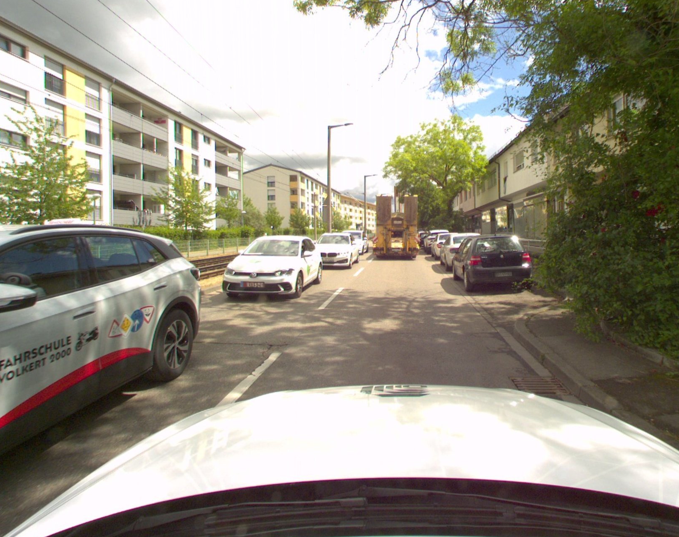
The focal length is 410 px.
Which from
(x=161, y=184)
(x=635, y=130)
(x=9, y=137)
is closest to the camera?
(x=635, y=130)

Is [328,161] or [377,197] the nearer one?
[377,197]

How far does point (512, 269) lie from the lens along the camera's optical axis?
9.70 m

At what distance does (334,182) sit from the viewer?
31215mm

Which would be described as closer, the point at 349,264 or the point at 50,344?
the point at 50,344

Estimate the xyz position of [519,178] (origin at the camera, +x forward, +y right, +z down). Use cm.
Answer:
(2356, 1113, -543)

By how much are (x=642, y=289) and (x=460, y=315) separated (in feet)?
11.1

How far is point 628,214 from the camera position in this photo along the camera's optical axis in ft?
15.8

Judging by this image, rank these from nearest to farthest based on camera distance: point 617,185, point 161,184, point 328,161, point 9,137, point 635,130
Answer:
point 635,130 < point 617,185 < point 9,137 < point 328,161 < point 161,184

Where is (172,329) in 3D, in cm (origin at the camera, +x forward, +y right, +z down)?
(449, -167, 60)

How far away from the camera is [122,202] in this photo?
3685cm

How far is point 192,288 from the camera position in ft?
16.1

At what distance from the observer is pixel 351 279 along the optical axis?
43.5 feet

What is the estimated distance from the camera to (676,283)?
4.17 meters

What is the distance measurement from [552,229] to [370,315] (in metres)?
3.55

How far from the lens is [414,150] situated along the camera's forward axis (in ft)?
101

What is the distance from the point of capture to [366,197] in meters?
59.6

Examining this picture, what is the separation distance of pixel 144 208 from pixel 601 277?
4361 cm

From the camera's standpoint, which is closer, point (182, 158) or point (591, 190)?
point (591, 190)

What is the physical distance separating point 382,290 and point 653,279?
7056 millimetres

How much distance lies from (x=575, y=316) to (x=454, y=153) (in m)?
27.8

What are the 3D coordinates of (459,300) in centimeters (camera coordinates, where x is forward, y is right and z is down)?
(912, 275, 71)

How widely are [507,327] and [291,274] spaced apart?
4.89 m
